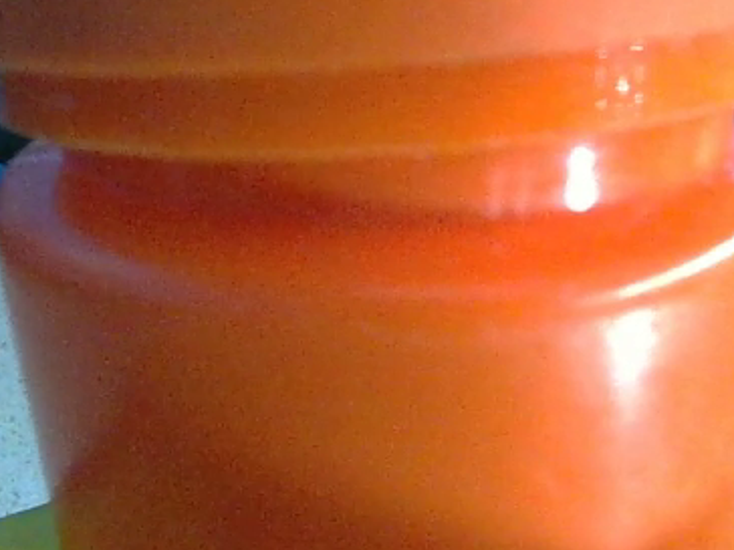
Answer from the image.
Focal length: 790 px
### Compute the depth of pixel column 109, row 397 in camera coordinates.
49 mm

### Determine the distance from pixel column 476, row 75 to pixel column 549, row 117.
5 mm

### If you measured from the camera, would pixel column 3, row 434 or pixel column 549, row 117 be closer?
Pixel column 549, row 117

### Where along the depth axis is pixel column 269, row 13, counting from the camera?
40 mm

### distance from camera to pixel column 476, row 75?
41 mm

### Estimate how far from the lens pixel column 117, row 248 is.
48 mm

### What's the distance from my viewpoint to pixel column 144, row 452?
49 mm

